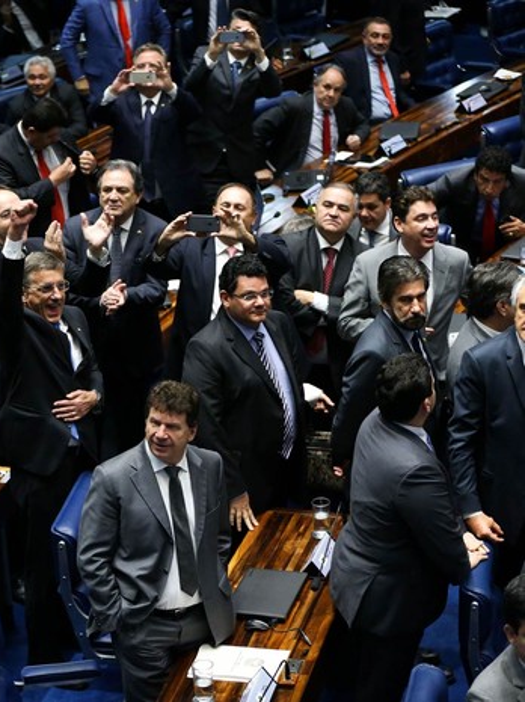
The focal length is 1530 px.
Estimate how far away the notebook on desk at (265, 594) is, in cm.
512.9
